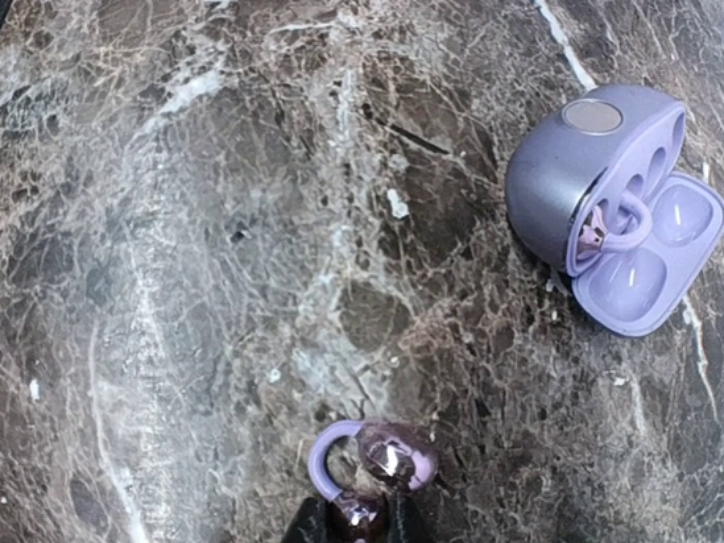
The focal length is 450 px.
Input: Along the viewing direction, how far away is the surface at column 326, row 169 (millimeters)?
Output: The camera is 112 millimeters from the surface at column 326, row 169.
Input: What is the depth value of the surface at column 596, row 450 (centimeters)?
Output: Around 10.5 centimeters.
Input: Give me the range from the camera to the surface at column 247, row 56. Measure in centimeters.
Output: Around 11.8 centimeters.
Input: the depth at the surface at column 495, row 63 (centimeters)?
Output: Maybe 12.8 centimeters.
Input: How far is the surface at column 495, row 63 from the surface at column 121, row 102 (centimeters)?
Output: Around 11.2 centimeters, point to point.
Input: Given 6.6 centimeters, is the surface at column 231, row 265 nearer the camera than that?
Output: No
